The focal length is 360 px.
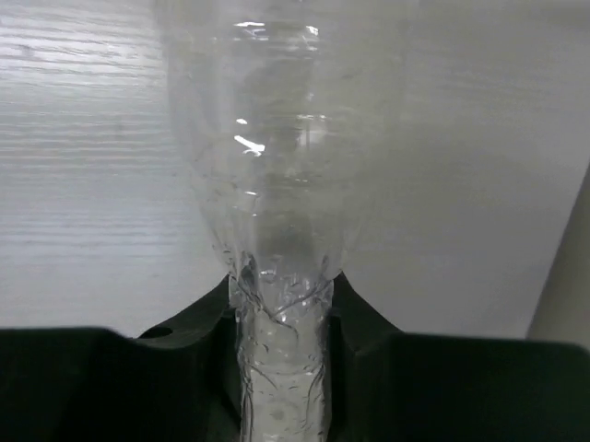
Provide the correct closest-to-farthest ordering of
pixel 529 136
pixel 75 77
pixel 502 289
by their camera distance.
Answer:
pixel 75 77
pixel 529 136
pixel 502 289

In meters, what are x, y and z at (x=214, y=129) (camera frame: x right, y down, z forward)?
(-0.033, -0.033, 0.135)

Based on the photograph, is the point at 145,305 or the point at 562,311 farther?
the point at 562,311

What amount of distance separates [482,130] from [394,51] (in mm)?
49

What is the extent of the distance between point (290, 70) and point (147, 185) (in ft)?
0.227

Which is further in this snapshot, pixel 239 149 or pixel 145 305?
pixel 145 305

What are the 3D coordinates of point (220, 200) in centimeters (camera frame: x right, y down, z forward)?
(-3.3, -0.7, 14.4)

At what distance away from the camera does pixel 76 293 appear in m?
0.154

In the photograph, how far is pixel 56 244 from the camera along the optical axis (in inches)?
5.67

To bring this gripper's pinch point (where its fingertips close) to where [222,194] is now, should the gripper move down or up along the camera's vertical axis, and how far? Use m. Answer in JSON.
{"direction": "up", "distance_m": 0.028}

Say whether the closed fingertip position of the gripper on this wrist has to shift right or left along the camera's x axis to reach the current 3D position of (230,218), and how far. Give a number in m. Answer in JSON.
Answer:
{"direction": "left", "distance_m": 0.023}

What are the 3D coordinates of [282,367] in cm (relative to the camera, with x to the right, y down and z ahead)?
(-0.5, 3.7, 8.9)

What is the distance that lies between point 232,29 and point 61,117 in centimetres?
6.7

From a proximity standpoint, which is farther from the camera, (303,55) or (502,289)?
(502,289)

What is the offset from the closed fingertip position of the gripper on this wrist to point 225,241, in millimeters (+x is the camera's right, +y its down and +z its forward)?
(-26, -9, 0)

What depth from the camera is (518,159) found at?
0.498ft

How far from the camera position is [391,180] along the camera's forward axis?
0.491 feet

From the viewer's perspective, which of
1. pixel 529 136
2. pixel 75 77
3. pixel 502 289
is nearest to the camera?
pixel 75 77

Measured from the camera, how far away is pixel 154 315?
0.277ft

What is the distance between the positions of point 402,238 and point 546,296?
0.090 m

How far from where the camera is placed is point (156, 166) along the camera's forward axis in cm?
13.6

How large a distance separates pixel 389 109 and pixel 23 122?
13.1 centimetres

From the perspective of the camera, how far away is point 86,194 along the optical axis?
0.450ft

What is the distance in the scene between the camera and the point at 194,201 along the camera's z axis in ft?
0.471

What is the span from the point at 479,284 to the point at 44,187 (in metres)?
0.194

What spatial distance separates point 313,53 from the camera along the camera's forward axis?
12.7 cm

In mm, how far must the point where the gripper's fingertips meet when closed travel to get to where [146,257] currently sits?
60
